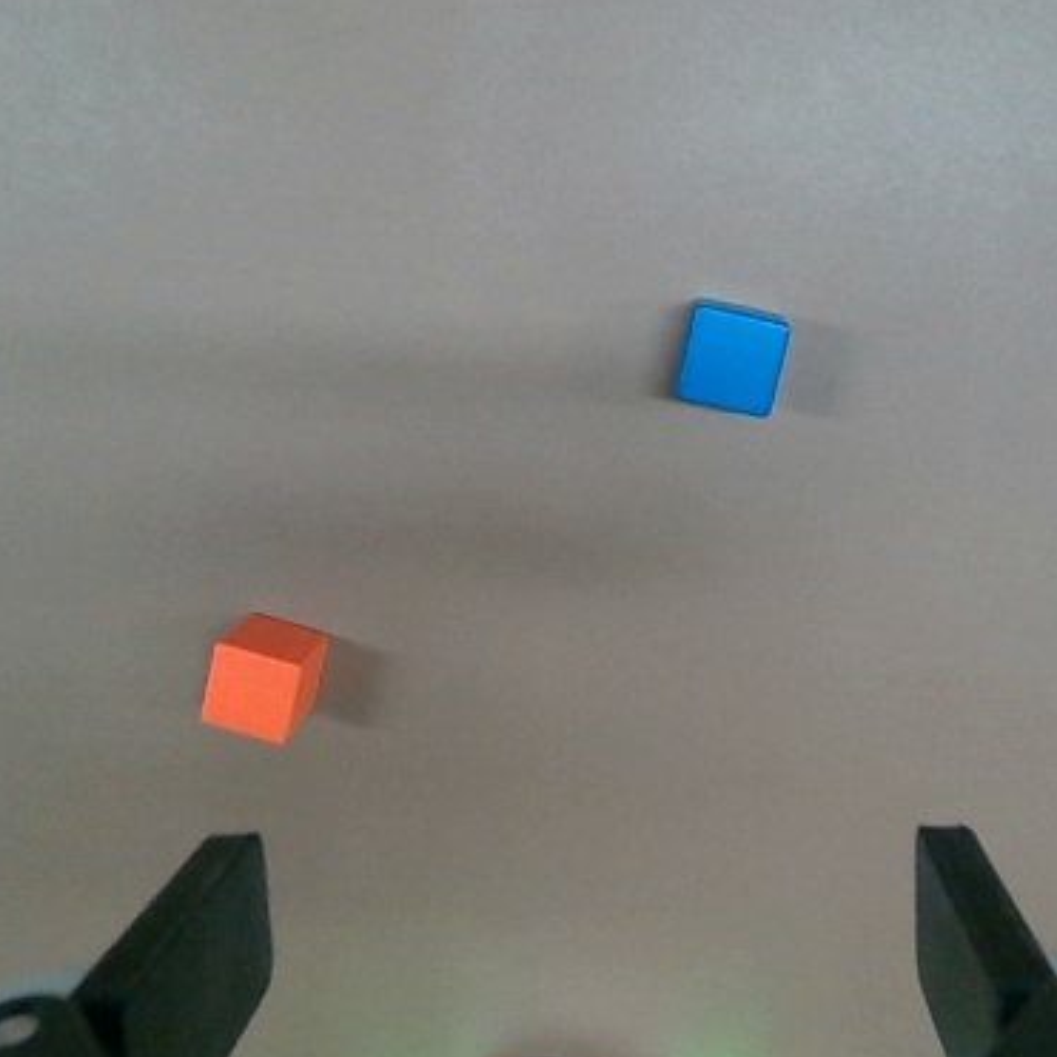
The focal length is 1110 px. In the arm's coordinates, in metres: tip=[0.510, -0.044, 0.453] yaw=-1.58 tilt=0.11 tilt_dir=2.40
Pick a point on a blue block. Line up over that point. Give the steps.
Blue block: pixel (730, 371)
Where the gripper would land: (694, 405)
Offset right in the picture ≈ 0.018 m
Offset up in the picture ≈ 0.018 m
Picture right, in the arm's axes = (cos(yaw), sin(yaw)) = (cos(-1.58), sin(-1.58)) = (-0.009, -1.000)
Picture up, in the arm's axes = (-sin(yaw), cos(yaw)) = (1.000, -0.009)
Move = offset right × picture right + offset up × picture up = 0.018 × (-0.009, -1.000) + 0.018 × (1.000, -0.009) = (0.018, -0.018) m
New position = tip + move = (0.510, -0.044) + (0.018, -0.018) = (0.528, -0.062) m
Length of the move = √(0.018² + (-0.018)²) = 0.025 m
Lined up before the move (within 0.02 m)? 0.025 ≥ 0.02, so no
